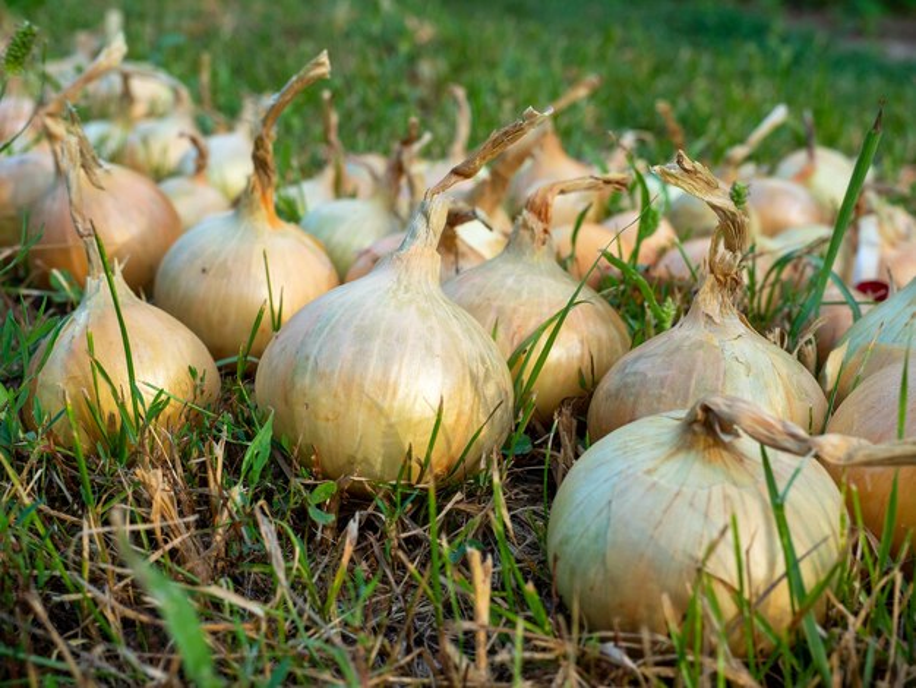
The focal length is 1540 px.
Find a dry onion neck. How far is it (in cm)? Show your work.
Position in the image: (268, 133)
Edge pixels: (249, 210), (324, 50)
Apparent size = √((324 − 249)² + (210 − 50)²) = 177 px
Physical size ≈ 7.1 cm
Distance = focal length × physical size / apparent size = 1540 × 7.1 / 177 = 61.8 cm
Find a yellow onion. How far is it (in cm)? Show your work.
Position in the image: (392, 363)
Edge pixels: (337, 477), (530, 111)
Apparent size = √((530 − 337)² + (477 − 111)²) = 414 px
Physical size ≈ 13.6 cm
Distance = focal length × physical size / apparent size = 1540 × 13.6 / 414 = 50.6 cm
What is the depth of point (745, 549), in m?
0.440
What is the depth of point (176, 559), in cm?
48.9
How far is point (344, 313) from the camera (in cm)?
50.9
